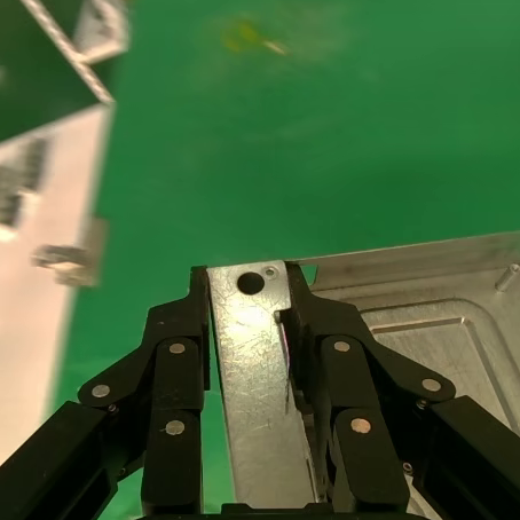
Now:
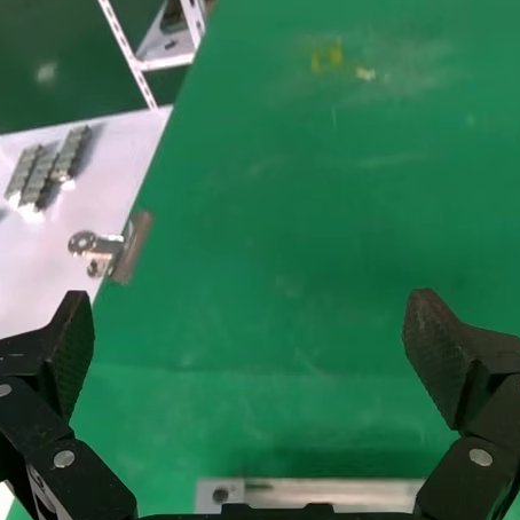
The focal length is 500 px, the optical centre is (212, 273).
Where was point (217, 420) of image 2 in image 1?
hidden
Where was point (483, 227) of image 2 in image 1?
[391, 176]
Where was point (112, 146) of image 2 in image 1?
[65, 153]
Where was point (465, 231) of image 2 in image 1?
[376, 184]
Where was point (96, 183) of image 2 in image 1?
[57, 193]
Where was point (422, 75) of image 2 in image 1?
[327, 37]
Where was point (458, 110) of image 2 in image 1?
[362, 67]
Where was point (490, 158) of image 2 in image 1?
[393, 110]
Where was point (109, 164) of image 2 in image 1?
[65, 170]
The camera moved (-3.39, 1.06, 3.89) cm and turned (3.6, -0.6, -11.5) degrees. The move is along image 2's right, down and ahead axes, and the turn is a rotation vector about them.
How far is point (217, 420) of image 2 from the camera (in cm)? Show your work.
Same point in image 1: hidden, so can't triangulate
Depth: about 29.0 cm
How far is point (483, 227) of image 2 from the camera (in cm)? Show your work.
Same point in image 1: (391, 176)
Lens distortion: small
With the camera's turn undone = (391, 176) rotated by (-3.6, 0.6, 11.5) degrees = (408, 246)
Shift in x = 408 - 483 = -75 px
Pixels from centre = 408 - 212 = 196 px
Depth = (focal length * move right - pixels from centre * move ahead) / shift = (500 * (-3.39) - 196 * 3.89) / (-75) = (-1695 - 762.44) / (-75) = -2457.44 / (-75) = 32.8 cm
